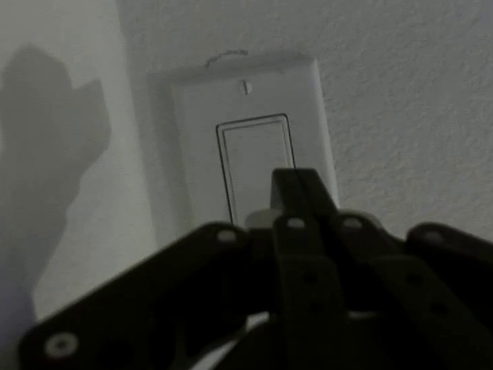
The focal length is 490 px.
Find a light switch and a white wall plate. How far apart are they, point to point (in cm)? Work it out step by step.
Light switch: at (255, 144), depth ≈ 23.3 cm
White wall plate: at (249, 100), depth ≈ 23.2 cm
Difference across the image ≈ 2.1 cm
Depth difference = 23.3 - 23.2 = 0.1 cm
Distance = √(difference across the image² + depth difference²) = √(2.1² + 0.1²) = 2.1 cm
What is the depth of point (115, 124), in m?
0.219
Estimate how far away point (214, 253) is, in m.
0.112
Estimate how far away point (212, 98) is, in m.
0.233
